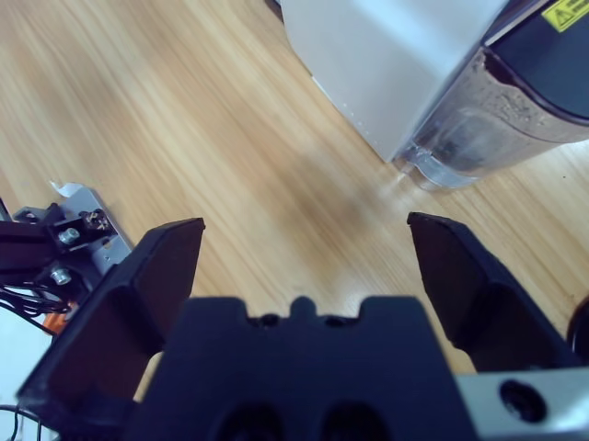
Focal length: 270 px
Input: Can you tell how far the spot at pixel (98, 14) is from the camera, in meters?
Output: about 0.329 m
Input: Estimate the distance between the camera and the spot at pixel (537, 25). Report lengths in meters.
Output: about 0.116 m
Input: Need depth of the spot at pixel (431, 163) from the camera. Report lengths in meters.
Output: about 0.228 m
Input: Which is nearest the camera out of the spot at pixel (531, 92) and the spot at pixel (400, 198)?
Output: the spot at pixel (531, 92)
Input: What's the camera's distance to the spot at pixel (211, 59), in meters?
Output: about 0.311 m
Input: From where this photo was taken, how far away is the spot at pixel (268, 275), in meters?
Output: about 0.288 m
